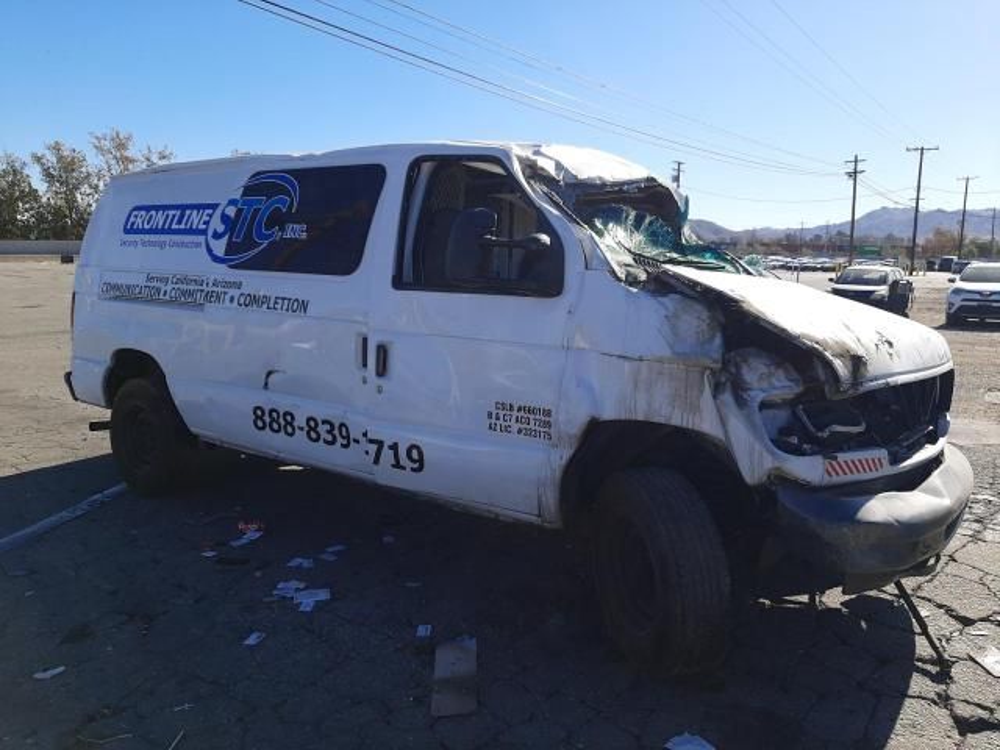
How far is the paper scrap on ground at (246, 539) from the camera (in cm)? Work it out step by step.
Edge pixels: (232, 547), (261, 530)
Actual span: about 20.7 cm
Apparent span = sqrt((261 - 232)^2 + (547 - 530)^2) = 34 px
Focal length: about 800 px
Depth = focal length * actual span / apparent span = 800 * 20.7 / 34 = 487.1 cm
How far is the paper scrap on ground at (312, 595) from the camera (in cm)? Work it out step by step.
Edge pixels: (295, 596), (330, 594)
Actual span: about 18.1 cm
Apparent span = sqrt((330 - 295)^2 + (596 - 594)^2) = 35 px
Depth = focal length * actual span / apparent span = 800 * 18.1 / 35 = 413.7 cm
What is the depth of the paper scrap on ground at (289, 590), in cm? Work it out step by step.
Edge pixels: (273, 589), (304, 589)
Actual span: about 16.2 cm
Apparent span = 304 - 273 = 31 px
Depth = focal length * actual span / apparent span = 800 * 16.2 / 31 = 418.1 cm
